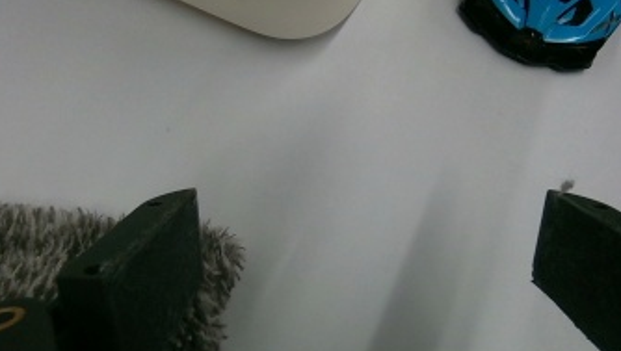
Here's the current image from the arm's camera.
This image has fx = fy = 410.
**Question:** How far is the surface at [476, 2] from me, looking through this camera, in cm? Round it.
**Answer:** 18 cm

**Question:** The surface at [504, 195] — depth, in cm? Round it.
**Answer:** 15 cm

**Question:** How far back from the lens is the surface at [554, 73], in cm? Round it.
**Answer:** 18 cm

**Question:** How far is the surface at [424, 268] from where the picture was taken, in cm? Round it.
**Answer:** 14 cm

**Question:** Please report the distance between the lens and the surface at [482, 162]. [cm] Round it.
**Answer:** 16 cm

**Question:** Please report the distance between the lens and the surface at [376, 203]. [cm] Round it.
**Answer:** 15 cm

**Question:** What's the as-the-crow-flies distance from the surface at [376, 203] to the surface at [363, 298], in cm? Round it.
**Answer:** 3 cm

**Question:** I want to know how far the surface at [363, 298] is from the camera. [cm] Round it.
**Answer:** 13 cm

